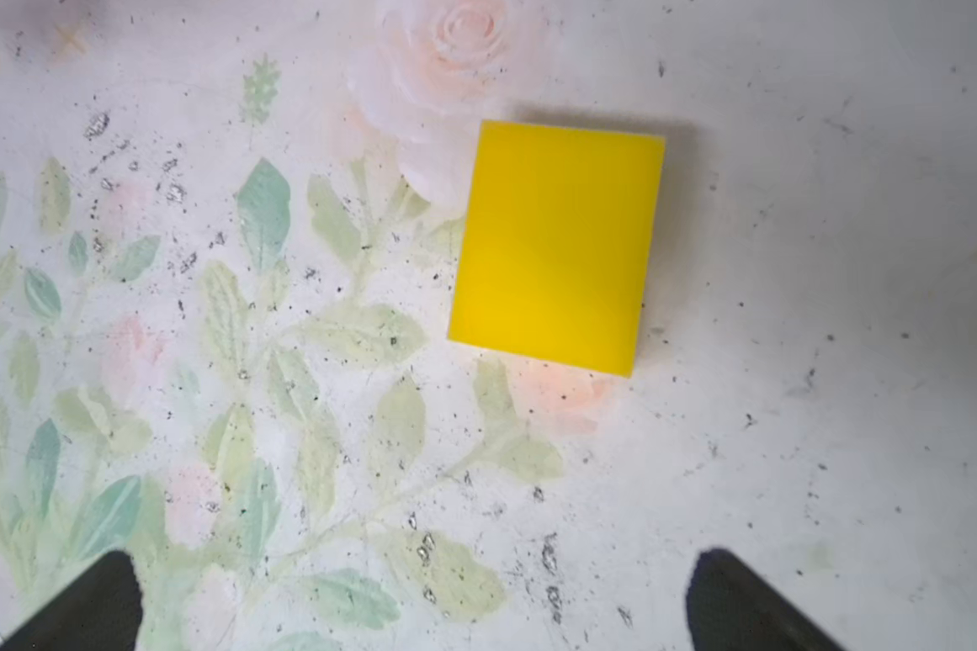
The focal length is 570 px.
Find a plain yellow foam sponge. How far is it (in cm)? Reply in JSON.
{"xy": [567, 186], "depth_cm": 21.9}
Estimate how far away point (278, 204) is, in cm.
28.4
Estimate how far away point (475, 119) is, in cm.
25.9
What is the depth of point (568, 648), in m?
0.224
